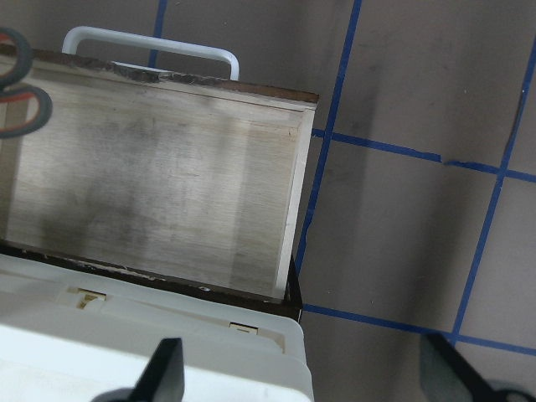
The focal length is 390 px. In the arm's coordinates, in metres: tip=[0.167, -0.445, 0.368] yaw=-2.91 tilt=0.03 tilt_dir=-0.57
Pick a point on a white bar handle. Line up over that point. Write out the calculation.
White bar handle: at (214, 54)
Where the gripper would land: (287, 248)
Offset right in the image ~ -0.065 m
Offset up in the image ~ 0.183 m
Image right, in the arm's axes = (cos(yaw), sin(yaw)) = (cos(-2.91), sin(-2.91)) = (-0.973, -0.230)
Image up, in the arm's axes = (-sin(yaw), cos(yaw)) = (0.230, -0.973)
Move = offset right * image right + offset up * image up = -0.065 * (-0.973, -0.230) + 0.183 * (0.230, -0.973) = (0.105, -0.163) m
Target = tip + move = (0.167, -0.445) + (0.105, -0.163) = (0.272, -0.608) m
Length of the move = sqrt(0.105**2 + (-0.163)**2) = 0.194 m
Already lined up (within 0.02 m)? 0.194 >= 0.02, so no
